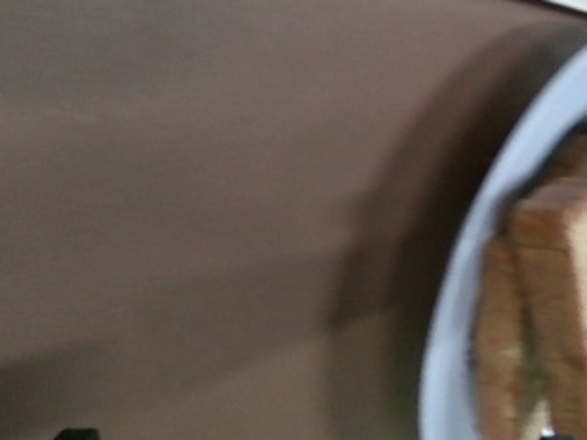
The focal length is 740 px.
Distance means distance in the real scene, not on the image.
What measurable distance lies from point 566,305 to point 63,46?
165 mm

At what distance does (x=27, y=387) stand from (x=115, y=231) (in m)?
0.043

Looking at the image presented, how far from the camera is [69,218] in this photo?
0.178 m

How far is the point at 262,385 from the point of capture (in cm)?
24.4

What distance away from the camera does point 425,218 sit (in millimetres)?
275

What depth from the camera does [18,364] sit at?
0.598 ft

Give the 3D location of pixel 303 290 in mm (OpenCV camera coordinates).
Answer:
(4, 23, 242)

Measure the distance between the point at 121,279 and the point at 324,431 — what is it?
0.389ft

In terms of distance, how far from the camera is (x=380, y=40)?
227 millimetres

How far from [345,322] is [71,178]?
0.121 meters

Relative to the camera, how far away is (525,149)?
0.804 feet

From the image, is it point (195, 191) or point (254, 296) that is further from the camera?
point (254, 296)

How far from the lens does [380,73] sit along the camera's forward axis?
0.762 feet

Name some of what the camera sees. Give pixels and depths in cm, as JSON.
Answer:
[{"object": "plate", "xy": [460, 360], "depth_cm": 26.9}]

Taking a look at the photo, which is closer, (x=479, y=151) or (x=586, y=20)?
(x=479, y=151)

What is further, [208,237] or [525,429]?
[525,429]

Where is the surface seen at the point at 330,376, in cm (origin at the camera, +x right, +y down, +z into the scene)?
(1.4, 5.6, 26.7)

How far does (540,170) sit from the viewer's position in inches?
10.66
